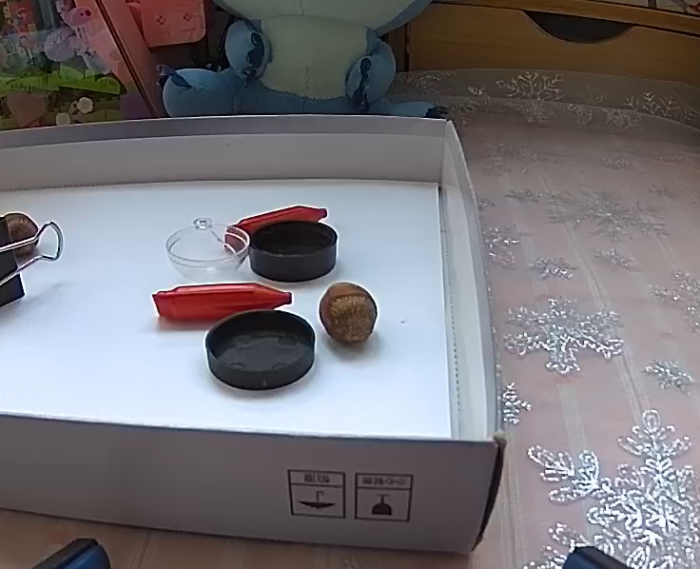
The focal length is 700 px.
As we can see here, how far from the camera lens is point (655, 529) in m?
0.160

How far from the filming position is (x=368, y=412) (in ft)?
0.649

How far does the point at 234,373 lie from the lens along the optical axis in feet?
0.667

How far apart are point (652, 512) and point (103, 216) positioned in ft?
0.860

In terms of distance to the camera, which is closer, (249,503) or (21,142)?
(249,503)

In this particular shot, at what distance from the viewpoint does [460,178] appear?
278 millimetres

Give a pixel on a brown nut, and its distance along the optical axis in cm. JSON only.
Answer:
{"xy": [348, 313], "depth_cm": 21.9}

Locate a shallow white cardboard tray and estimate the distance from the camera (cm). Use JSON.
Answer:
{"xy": [161, 449], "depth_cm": 14.3}

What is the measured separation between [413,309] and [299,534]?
108 mm

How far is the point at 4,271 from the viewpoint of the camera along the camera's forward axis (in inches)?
9.59

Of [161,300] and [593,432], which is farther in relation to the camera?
[161,300]

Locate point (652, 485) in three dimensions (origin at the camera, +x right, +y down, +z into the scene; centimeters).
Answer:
(8.2, 5.2, 17.4)

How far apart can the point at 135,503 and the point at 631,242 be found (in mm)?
239

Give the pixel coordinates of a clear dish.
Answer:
(205,246)

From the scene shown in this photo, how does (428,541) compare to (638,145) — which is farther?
(638,145)

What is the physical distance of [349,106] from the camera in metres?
0.386

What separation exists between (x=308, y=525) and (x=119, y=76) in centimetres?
32.5

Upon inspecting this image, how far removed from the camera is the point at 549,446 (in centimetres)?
18.8

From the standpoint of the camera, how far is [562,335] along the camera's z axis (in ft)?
0.774

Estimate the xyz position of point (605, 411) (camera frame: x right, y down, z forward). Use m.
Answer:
(0.076, 0.036, 0.200)
